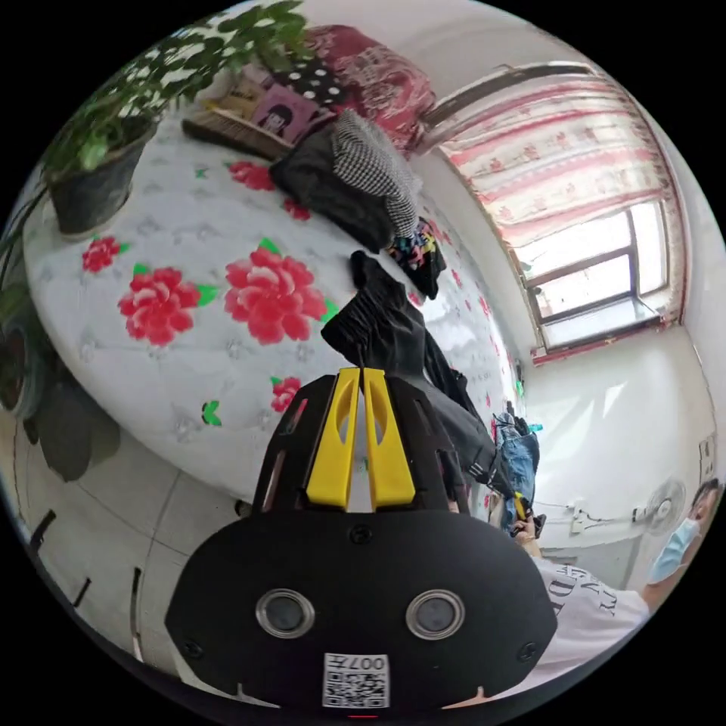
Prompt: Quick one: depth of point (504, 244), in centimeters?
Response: 154.1

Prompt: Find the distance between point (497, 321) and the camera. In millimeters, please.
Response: 2033

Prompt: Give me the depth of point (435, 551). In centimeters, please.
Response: 4.1

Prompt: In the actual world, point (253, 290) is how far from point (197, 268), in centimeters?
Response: 11.5

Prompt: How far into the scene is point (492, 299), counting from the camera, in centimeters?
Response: 200.6

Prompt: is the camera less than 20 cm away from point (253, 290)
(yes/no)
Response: No.

